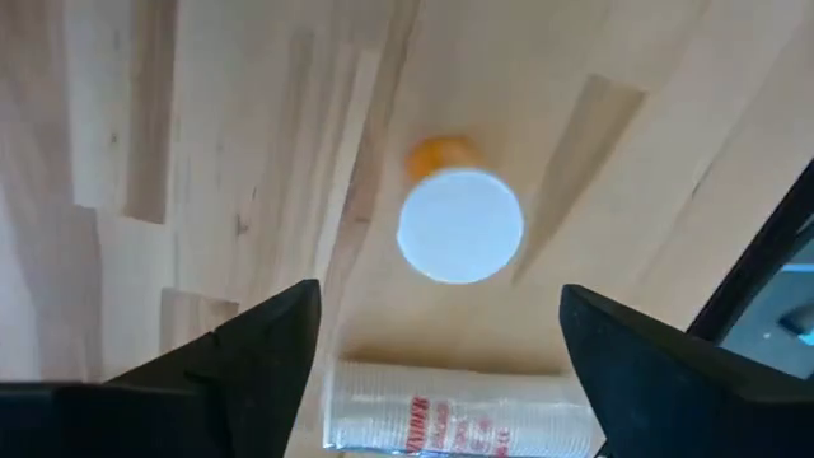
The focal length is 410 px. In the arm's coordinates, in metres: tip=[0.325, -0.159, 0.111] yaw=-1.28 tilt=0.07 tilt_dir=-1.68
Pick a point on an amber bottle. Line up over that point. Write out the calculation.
Amber bottle: at (459, 223)
Spot straight below the gripper: (429, 239)
Offset right in the picture: about 0.011 m
Offset up in the picture: about 0.006 m
Picture right, in the arm's axes = (cos(yaw), sin(yaw)) = (cos(-1.28), sin(-1.28)) = (0.287, -0.958)
Picture up, in the arm's axes = (-sin(yaw), cos(yaw)) = (0.958, 0.287)
Move = offset right * picture right + offset up * picture up = 0.011 * (0.287, -0.958) + 0.006 * (0.958, 0.287) = (0.009, -0.009) m
Target = tip + move = (0.325, -0.159) + (0.009, -0.009) = (0.334, -0.168) m
Distance to move = sqrt(0.009^2 + (-0.009)^2) = 0.013 m
Lined up before the move (within 0.02 m)? 0.013 < 0.02, so yes
